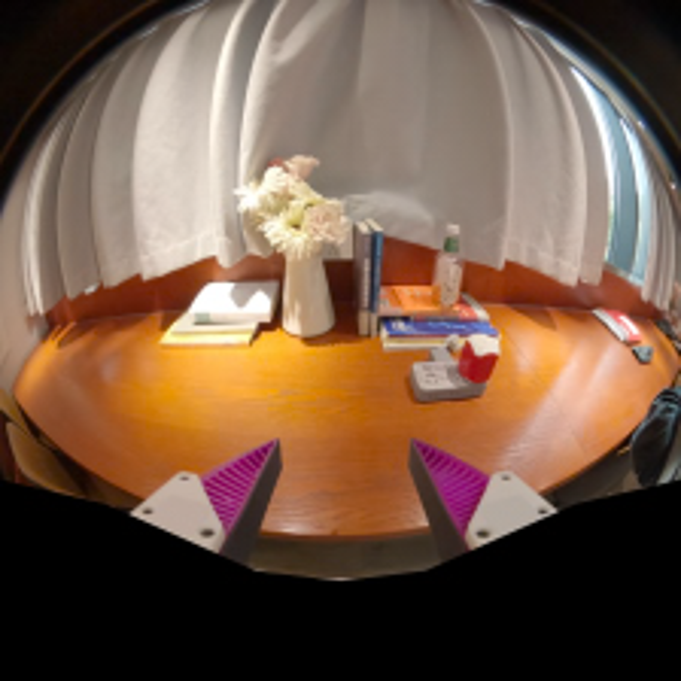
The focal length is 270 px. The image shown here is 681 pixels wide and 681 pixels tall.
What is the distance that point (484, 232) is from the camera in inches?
20.61

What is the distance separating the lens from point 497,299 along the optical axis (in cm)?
73.9

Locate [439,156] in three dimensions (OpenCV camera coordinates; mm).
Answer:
(248, -464, 519)

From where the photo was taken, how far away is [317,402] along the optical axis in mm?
448

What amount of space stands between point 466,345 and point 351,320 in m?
0.32

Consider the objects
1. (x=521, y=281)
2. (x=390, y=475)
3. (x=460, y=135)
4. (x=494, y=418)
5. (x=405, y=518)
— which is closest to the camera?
(x=405, y=518)

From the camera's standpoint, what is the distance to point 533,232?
22.24 inches

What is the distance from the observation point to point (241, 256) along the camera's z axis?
56.5cm

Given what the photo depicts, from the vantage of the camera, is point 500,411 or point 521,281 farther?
point 521,281

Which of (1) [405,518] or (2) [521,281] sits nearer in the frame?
(1) [405,518]

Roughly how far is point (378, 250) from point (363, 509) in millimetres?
441

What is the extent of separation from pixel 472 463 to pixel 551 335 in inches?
21.15

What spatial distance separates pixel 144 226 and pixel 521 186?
1.01m

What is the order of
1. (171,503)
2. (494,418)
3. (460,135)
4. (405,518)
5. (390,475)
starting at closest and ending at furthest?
(171,503), (405,518), (390,475), (494,418), (460,135)

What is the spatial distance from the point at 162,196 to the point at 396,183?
0.60 meters

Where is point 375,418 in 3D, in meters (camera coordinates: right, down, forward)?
(0.056, 0.127, 0.417)

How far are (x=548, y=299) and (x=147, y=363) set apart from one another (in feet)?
4.17

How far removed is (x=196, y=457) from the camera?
0.34 meters

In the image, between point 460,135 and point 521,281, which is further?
point 521,281

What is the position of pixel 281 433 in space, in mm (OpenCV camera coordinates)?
(-94, 147, 394)

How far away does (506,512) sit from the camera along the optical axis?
0.07m

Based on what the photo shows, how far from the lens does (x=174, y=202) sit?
498mm

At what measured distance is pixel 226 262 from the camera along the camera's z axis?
1.748 ft
